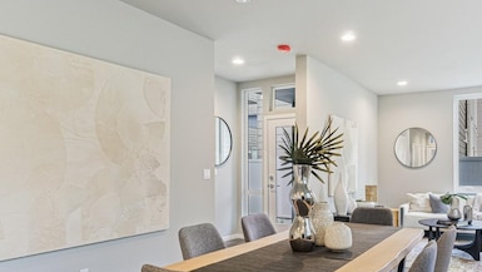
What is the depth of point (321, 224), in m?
2.369
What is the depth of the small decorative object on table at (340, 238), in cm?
220.7
